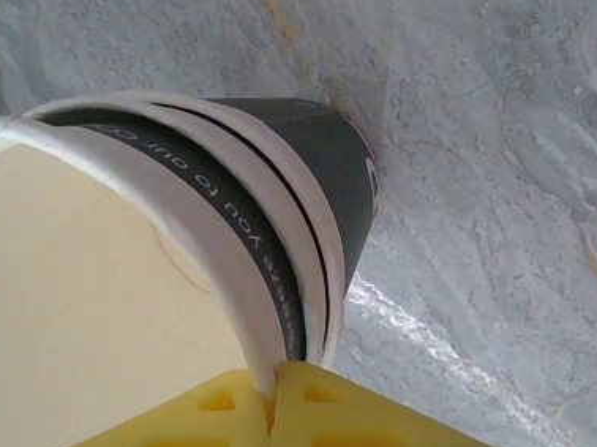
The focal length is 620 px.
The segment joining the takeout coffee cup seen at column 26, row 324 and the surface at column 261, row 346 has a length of 7.9 cm.
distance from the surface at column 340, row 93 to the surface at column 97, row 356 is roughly 13.1 cm
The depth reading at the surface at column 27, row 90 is 27.5 cm.
